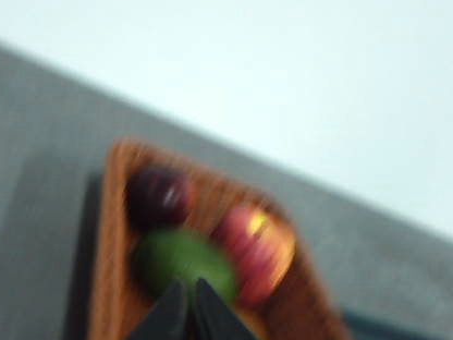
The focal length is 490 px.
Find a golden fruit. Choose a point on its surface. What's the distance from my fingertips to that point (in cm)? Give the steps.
Where the fingertips would meet: pixel (195, 293), depth: about 12.3 cm
Golden fruit: pixel (183, 262), depth: about 35.3 cm
Forward = object depth - fingertip depth = 35.3 - 12.3 = 23.0 cm
Right of the fingertips: about -0.6 cm
Down from the fingertips: about 3.3 cm
Distance = sqrt(forward^2 + right^2 + down^2) = sqrt(23.0^2 + (-0.6)^2 + 3.3^2) = 23.2 cm
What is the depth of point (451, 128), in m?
0.852
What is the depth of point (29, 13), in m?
0.670
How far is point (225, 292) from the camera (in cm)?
35.7
